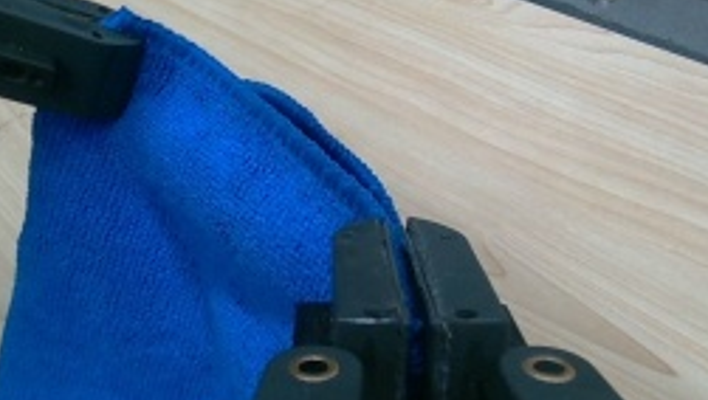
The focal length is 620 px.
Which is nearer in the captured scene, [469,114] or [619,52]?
[469,114]

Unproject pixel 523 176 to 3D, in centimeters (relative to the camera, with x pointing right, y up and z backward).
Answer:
(8.0, 1.1, -29.4)

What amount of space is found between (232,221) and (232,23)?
11.74 inches

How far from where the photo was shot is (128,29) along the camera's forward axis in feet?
0.503

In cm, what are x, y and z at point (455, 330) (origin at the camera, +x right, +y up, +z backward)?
(1.2, -1.6, -7.4)

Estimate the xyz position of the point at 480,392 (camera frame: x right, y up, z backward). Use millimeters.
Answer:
(15, -23, -73)

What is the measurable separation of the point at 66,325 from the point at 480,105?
0.241m

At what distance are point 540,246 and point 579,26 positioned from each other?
172mm

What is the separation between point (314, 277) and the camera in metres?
0.106

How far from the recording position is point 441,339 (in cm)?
7.4

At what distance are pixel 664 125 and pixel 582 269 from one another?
0.106m

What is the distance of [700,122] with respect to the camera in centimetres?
31.3

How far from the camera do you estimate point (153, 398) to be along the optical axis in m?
0.145

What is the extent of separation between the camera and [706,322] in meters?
0.238

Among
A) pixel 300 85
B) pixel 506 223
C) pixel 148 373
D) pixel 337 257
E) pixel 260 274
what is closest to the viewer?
pixel 337 257

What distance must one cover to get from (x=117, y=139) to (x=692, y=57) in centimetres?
137.5

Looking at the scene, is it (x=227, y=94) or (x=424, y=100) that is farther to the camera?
(x=424, y=100)

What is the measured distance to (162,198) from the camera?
0.472ft

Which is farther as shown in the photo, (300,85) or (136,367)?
(300,85)

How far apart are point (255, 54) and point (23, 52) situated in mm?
234

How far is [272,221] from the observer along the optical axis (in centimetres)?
11.4

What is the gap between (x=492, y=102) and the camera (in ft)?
1.086

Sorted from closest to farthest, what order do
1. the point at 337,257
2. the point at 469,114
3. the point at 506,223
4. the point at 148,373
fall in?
1. the point at 337,257
2. the point at 148,373
3. the point at 506,223
4. the point at 469,114
